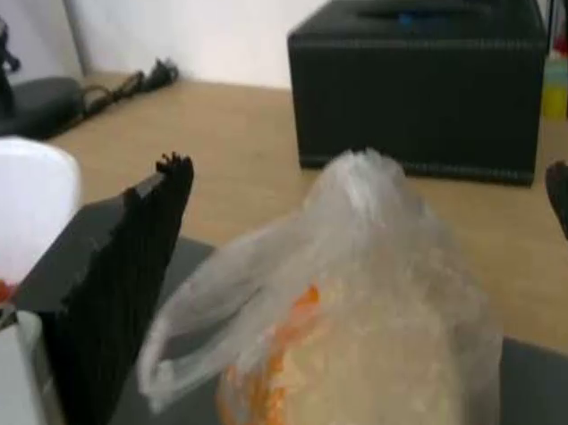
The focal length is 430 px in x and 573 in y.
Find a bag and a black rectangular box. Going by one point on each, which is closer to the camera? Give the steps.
Bag: at (357, 341), depth ≈ 12.5 cm
Black rectangular box: at (426, 80), depth ≈ 33.3 cm
Comparison: 12.5 < 33.3
Closer: bag
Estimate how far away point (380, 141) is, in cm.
36.2
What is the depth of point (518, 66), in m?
0.31
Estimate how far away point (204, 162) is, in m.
0.43
